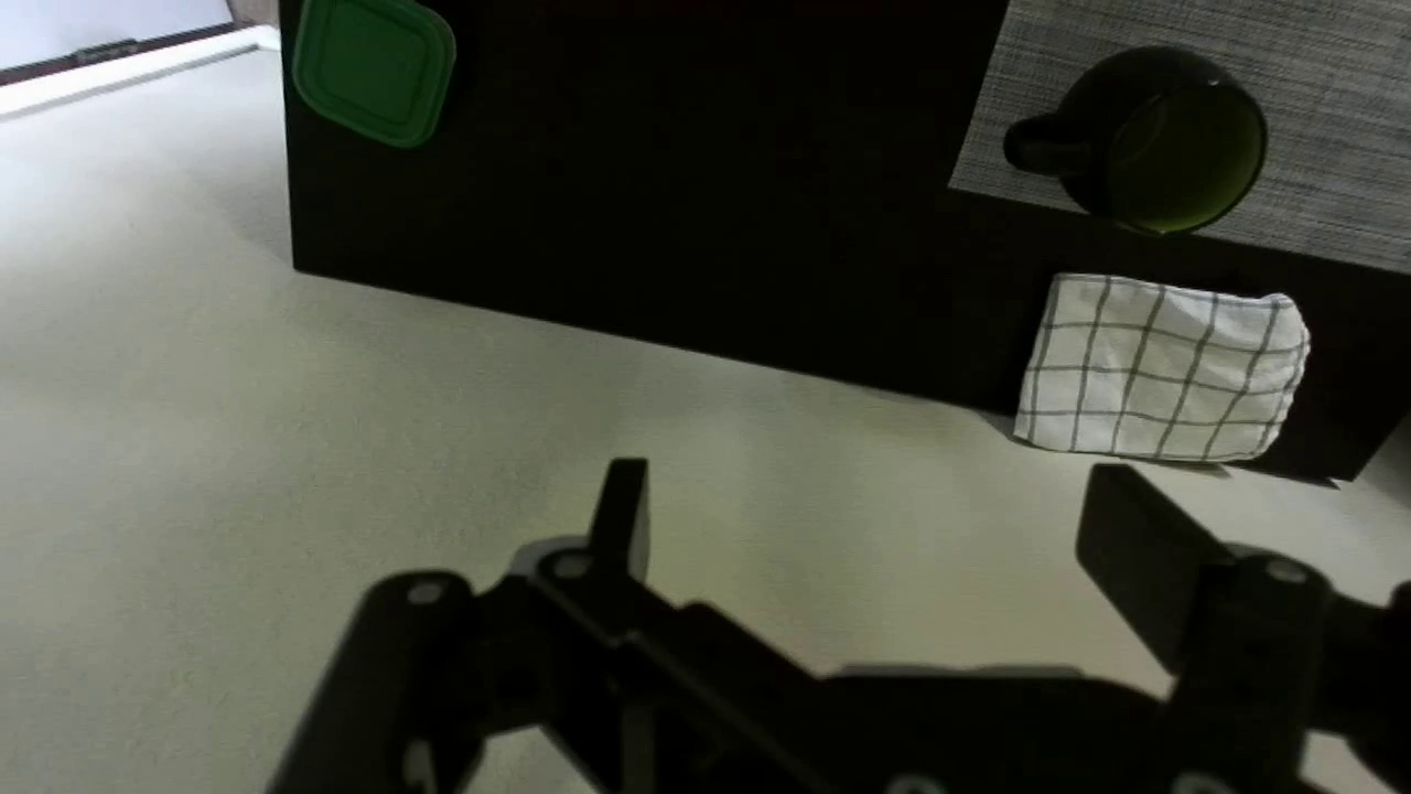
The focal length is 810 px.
the checked cloth width (mm) = 144
cup (x, y) = (1169, 156)
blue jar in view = No
